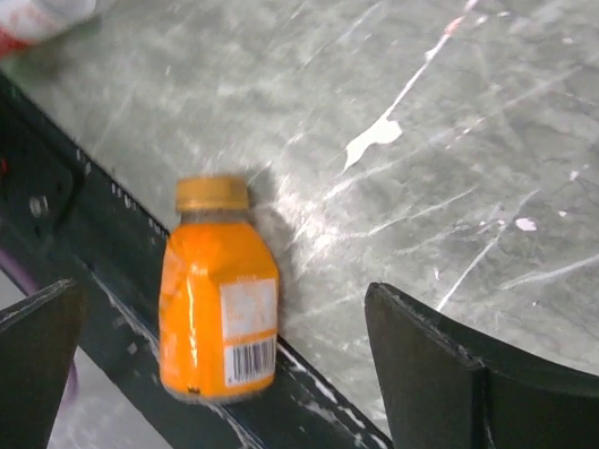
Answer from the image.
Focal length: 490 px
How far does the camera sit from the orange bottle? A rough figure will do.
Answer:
24 cm
